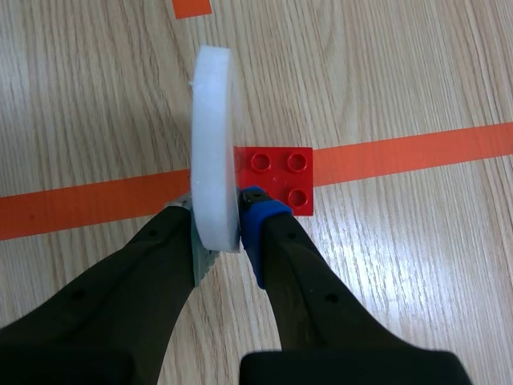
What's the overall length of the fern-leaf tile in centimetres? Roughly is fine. 6 cm
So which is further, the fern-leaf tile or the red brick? the red brick
